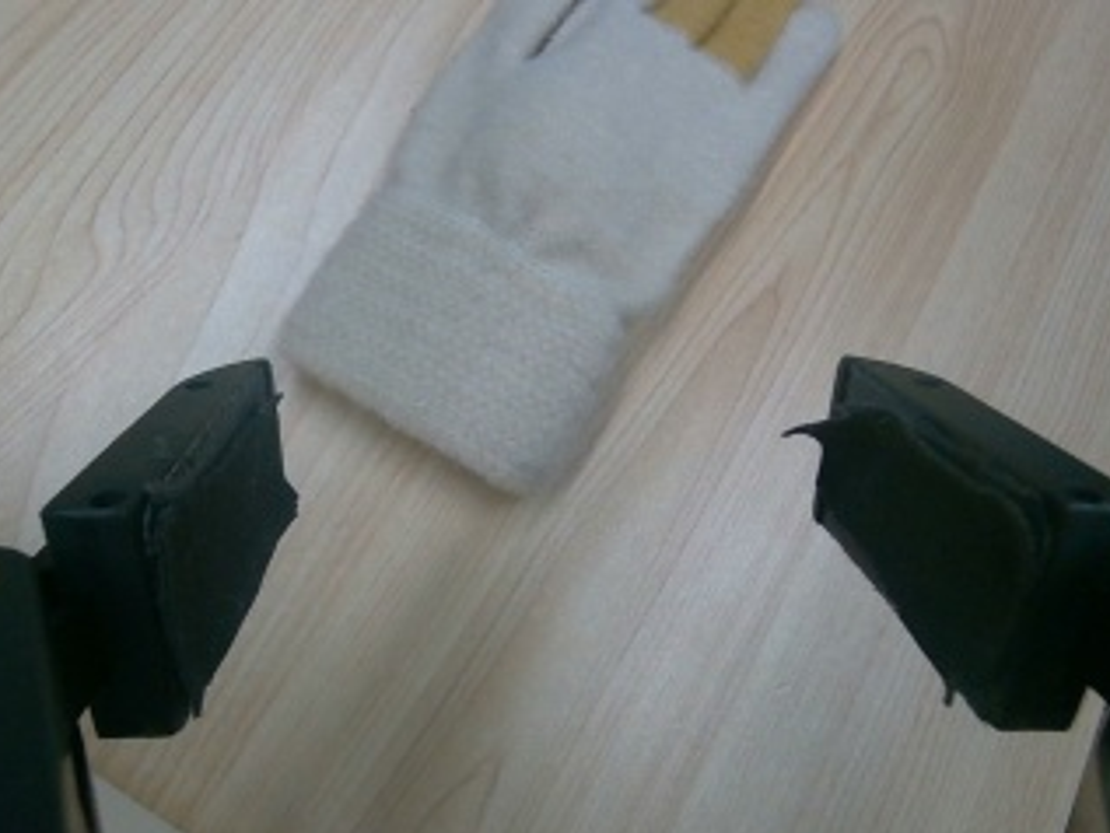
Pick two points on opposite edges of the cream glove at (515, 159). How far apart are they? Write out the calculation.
Physical span: about 8.6 cm
Endpoints: (421, 101), (689, 266)
Apparent span = sqrt((689 - 421)^2 + (266 - 101)^2) = 315 px
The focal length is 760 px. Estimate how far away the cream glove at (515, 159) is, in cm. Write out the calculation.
Distance from the camera = focal length * physical span / apparent span = 760 * 8.6 / 315 = 20.7 cm
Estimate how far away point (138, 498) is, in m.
0.070
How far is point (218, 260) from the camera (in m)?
0.200
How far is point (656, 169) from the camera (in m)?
0.201
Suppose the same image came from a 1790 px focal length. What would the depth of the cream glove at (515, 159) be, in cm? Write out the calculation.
Distance from the camera = focal length * physical span / apparent span = 1790 * 8.6 / 315 = 48.9 cm
